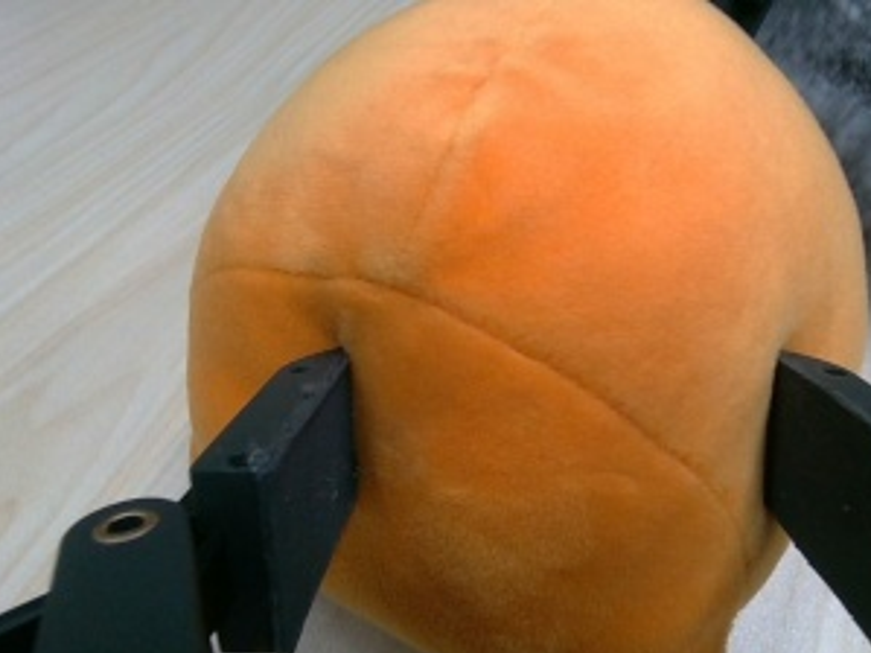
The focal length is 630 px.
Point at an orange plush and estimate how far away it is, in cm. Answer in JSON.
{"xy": [537, 211], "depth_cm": 7.8}
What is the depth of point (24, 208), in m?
0.226
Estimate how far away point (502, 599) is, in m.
0.084
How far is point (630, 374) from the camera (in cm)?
7.7
